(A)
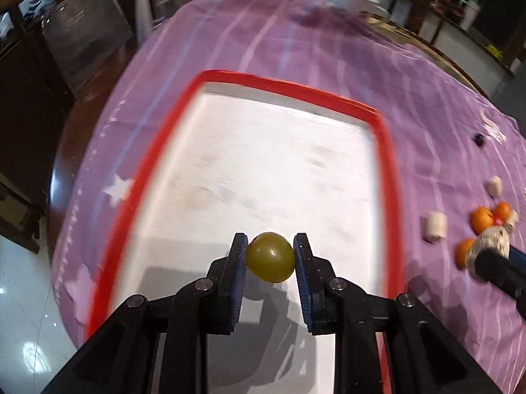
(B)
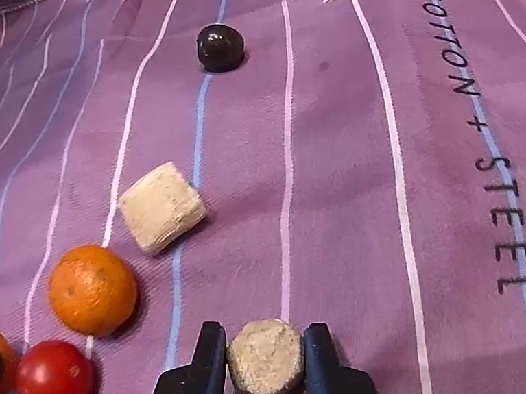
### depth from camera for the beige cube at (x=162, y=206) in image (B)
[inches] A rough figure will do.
6

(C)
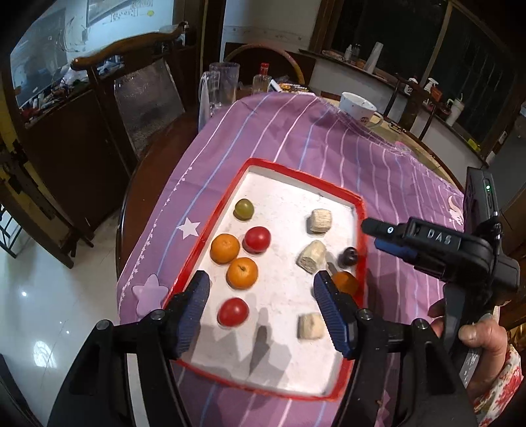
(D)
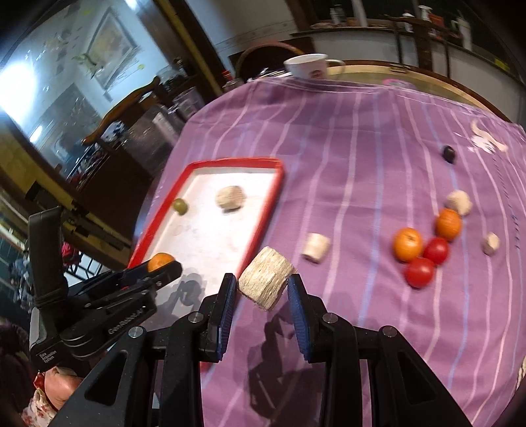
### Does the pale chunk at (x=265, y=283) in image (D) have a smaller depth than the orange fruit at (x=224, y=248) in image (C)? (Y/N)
Y

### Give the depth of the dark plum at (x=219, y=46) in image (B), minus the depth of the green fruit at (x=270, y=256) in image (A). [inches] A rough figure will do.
4

